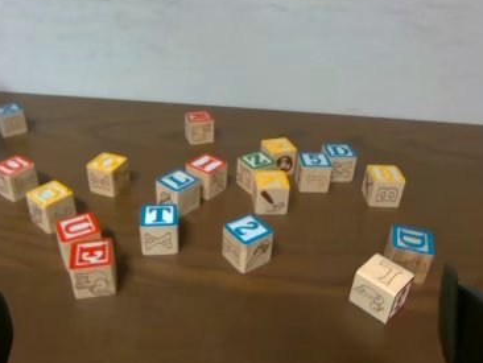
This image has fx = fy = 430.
**The block at (x=382, y=279): nearer than 100mm to the end effector's fingertips?
(1) Yes (2) No**
2

**Please say if the red-faced cube at (x=206, y=168) is on the left or right of the tool.
(1) right (2) left**
2

